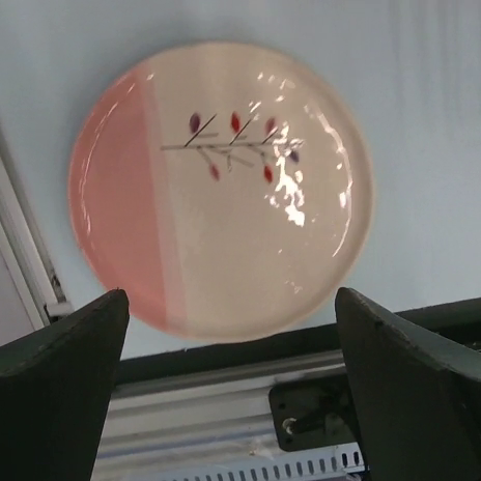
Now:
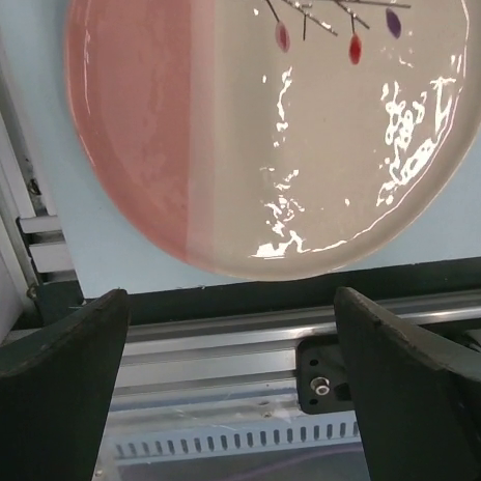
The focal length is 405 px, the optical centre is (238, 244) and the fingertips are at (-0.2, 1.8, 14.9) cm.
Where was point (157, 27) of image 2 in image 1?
[127, 175]
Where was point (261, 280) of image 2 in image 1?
[229, 342]
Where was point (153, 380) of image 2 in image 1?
[154, 427]
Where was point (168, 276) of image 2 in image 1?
[153, 344]
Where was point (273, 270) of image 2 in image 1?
[236, 332]
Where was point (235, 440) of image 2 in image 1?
[230, 477]
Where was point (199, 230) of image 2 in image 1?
[174, 306]
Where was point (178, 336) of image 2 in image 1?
[170, 389]
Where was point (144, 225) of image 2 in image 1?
[131, 307]
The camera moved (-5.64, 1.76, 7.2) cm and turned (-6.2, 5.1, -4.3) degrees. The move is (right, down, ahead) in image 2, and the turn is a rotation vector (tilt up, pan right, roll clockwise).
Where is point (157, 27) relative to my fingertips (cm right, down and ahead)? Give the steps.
In image 1: (127, 175)
Lens distortion: small
Without the rotation = (127, 175) rotated by (6.2, -5.1, 4.3) degrees = (91, 116)
Disparity in y = 116 − 27 = 89 px
Pixels from centre = 116 − 244 = -128 px
Depth = (focal length × move down − pixels from centre × move ahead) ÷ disparity = (405 × 1.76 − (-128) × 7.2) ÷ 89 = (712.8 − (-921.6)) ÷ 89 = 1634.4 ÷ 89 = 18.4 cm
Right of the camera = (x − centre x) × depth ÷ focal length = (157 − 238) × 18.4 ÷ 405 = -3.7 cm
Down from the camera = (y − centre y) × depth ÷ focal length = (27 − 244) × 18.4 ÷ 405 = -9.9 cm
Offset = (right, down, depth) − fingertips = (-3.7, -9.9, 18.4) − (-0.2, 1.8, 14.9) = (-3.5, -11.7, 3.5) cm
Between the fingers? no
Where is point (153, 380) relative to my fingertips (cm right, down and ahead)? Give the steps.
In image 1: (154, 427)
Lens distortion: small
Without the rotation = (154, 427) rotated by (6.2, -5.1, 4.3) degrees = (108, 372)
Disparity in x = 108 − 153 = -45 px
Pixels from centre = 108 − 238 = -130 px
Depth = (focal length × move right − pixels from centre × move ahead) ÷ disparity = (405 × (-5.64) − (-130) × 7.2) ÷ (-45) = (-2284.2 − (-936)) ÷ (-45) = -1348.2 ÷ (-45) = 30.0 cm
Right of the camera ≈ -6.3 cm
Down from the camera ≈ 10.3 cm
Offset = (right, down, depth) − fingertips = (-6.3, 10.3, 30.0) − (-0.2, 1.8, 14.9) = (-6.1, 8.5, 15.1) cm
Between the fingers? no
